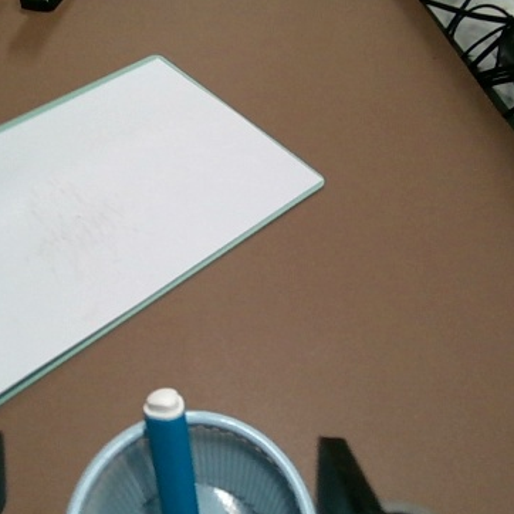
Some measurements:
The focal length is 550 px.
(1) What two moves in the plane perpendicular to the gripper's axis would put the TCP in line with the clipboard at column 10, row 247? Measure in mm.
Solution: To center the clipboard at column 10, row 247 on the tool axis, the gripper moves 121 mm to the left and 36 mm up.
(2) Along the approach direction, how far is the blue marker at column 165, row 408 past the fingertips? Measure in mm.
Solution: About 33 mm along the axis.
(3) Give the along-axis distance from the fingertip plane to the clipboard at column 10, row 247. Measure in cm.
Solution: It's 22.7 cm.
